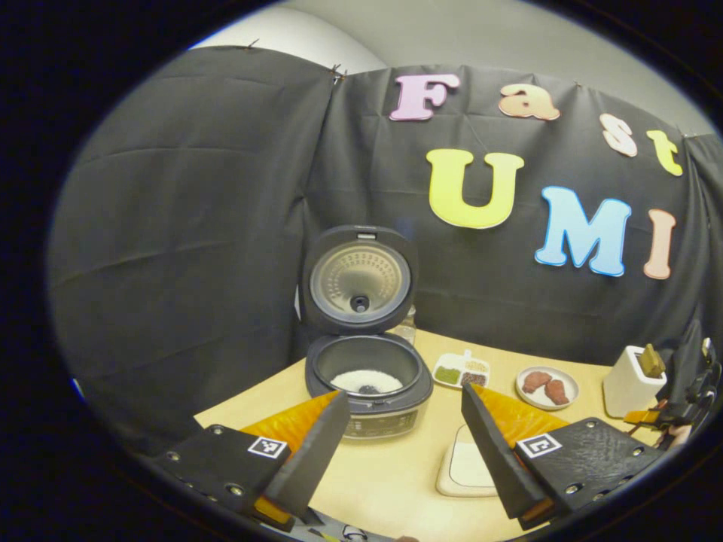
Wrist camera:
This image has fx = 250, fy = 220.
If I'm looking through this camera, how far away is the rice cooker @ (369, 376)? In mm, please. It's about 521 millimetres away.
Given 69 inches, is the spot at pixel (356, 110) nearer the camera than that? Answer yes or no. yes
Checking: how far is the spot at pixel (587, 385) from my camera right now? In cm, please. Somewhere near 41 centimetres.
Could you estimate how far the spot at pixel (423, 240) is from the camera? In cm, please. The depth is 85 centimetres.
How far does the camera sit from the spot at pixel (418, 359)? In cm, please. The spot at pixel (418, 359) sits about 44 centimetres away.
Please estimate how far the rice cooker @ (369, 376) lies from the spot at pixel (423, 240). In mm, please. 567 millimetres
